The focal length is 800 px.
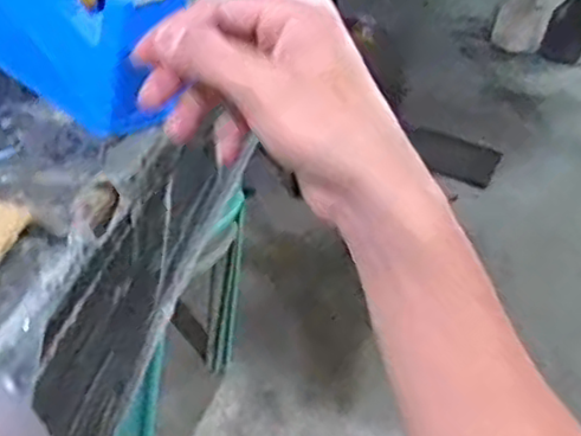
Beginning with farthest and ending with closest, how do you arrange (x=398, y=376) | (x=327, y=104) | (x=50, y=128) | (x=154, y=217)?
1. (x=154, y=217)
2. (x=50, y=128)
3. (x=398, y=376)
4. (x=327, y=104)

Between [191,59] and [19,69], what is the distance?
0.790 ft

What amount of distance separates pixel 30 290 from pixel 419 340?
0.185 meters

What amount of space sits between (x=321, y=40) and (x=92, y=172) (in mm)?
179

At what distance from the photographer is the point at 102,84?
0.497 metres

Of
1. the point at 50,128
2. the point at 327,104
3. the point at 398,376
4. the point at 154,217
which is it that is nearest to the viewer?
the point at 327,104

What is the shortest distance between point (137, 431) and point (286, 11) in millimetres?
951

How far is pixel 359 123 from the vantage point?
0.344 m

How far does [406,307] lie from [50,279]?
0.572ft

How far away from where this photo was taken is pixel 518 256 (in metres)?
1.825

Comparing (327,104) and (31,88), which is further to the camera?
(31,88)

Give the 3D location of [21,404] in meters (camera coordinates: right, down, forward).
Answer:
(-0.119, 0.083, 0.348)

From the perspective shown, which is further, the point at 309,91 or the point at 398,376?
the point at 398,376

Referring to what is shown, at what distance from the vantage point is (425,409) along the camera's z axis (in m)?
0.379

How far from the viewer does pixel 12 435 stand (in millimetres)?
339

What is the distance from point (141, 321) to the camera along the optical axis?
59.8cm

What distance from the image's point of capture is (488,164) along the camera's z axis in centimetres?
224.9

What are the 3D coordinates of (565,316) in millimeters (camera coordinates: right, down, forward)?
(595, 215, 1821)

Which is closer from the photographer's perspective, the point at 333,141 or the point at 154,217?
the point at 333,141

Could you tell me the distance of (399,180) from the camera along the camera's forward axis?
348mm

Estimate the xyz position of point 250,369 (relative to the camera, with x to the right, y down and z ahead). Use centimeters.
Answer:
(-7.1, 26.0, 139.0)

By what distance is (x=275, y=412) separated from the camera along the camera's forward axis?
1385 mm

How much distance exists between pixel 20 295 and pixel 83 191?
97 mm
